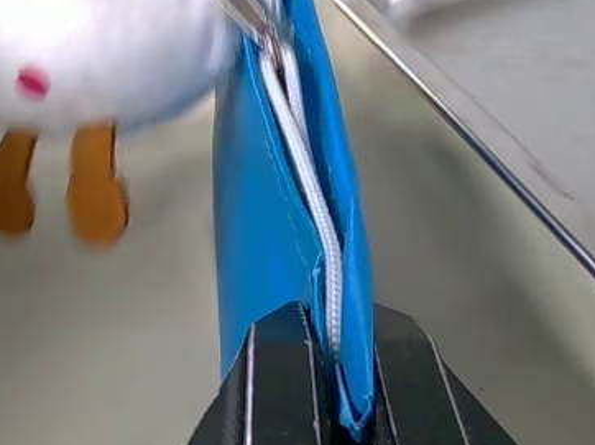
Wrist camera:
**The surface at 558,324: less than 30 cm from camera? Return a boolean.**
true

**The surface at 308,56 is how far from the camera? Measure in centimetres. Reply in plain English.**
Along the camera's viewing axis, the surface at 308,56 is 13 cm out.

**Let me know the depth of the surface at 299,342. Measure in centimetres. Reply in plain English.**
In this image, the depth of the surface at 299,342 is roughly 8 cm.

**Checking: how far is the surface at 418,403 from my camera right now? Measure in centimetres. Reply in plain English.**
The surface at 418,403 sits 7 cm from the camera.

